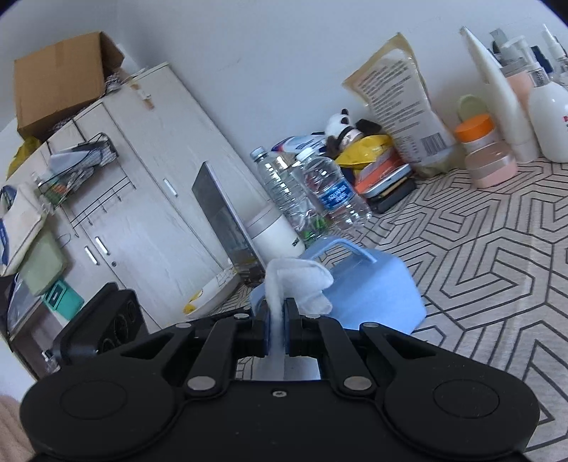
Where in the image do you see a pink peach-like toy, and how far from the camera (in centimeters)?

I can't see the pink peach-like toy here.

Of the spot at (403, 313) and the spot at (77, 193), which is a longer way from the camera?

Probably the spot at (77, 193).

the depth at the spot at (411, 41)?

The camera is 33.0cm from the spot at (411, 41).

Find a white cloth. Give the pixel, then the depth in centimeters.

(298, 284), 14.1cm

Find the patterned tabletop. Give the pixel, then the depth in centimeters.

(497, 249), 16.9cm

